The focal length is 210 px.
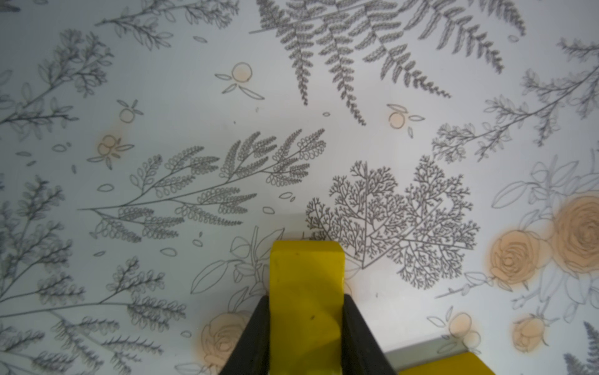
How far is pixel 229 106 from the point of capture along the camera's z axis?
3.65 inches

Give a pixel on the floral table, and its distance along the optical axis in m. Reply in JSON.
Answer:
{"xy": [162, 97], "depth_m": 0.090}

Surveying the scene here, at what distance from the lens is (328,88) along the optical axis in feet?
0.313

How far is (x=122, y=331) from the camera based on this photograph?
0.311 feet

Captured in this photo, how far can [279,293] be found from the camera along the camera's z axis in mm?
79

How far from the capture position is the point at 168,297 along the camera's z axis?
9.6 cm

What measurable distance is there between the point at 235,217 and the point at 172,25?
8.1 cm

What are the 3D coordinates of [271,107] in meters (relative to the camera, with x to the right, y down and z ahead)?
(-0.014, -0.033, 0.094)

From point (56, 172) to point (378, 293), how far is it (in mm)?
153

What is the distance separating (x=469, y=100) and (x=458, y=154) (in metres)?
0.024

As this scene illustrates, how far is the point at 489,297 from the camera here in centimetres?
10.7

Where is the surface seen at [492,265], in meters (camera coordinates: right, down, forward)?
(0.096, 0.037, 0.106)

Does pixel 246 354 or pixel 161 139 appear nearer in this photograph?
pixel 246 354

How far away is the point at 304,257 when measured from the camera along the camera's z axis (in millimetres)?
78

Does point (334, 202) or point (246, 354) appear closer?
point (246, 354)

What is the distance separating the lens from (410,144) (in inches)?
3.93

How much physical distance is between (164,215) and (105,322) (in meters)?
0.052
